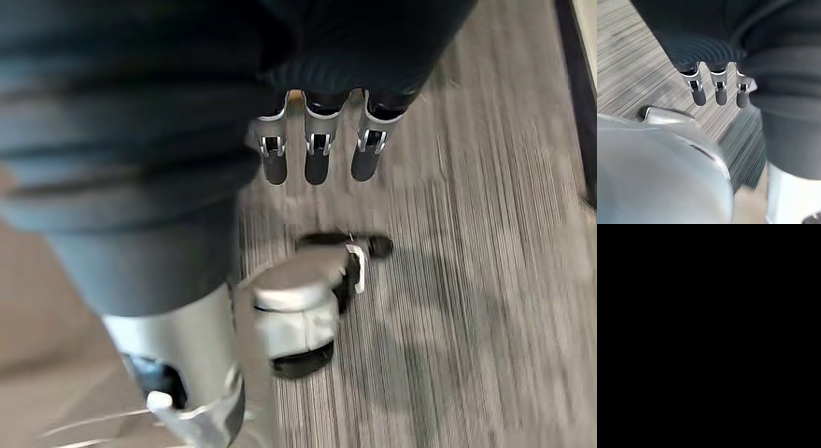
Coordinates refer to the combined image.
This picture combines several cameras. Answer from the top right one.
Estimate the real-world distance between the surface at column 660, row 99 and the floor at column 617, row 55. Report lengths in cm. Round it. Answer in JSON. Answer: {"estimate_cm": 25}
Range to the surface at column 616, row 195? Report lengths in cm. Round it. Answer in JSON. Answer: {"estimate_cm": 11}
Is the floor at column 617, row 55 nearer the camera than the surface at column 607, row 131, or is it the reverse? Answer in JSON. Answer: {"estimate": "surface at column 607, row 131"}
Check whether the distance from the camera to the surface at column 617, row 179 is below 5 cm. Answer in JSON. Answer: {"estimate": false}
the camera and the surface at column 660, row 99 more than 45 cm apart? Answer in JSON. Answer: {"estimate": true}
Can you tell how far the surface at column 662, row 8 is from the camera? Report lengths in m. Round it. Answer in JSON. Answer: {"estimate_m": 0.06}
